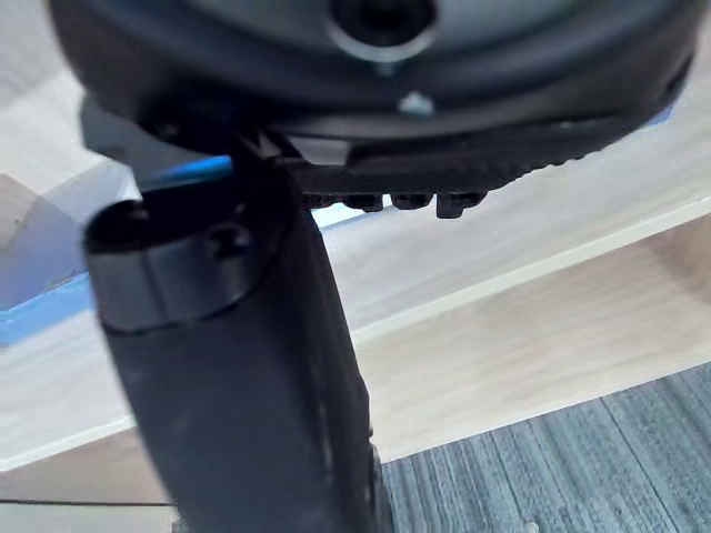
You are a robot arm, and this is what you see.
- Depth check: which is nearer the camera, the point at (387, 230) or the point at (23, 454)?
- The point at (387, 230)
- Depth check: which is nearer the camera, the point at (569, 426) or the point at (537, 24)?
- The point at (537, 24)
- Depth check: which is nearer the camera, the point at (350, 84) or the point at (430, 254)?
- The point at (350, 84)
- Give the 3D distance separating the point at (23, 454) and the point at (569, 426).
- 60.6 cm
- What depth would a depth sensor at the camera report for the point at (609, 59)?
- 4.7 cm
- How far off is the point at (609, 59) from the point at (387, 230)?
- 14.8 cm
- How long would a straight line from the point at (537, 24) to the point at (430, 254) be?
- 13.4 cm
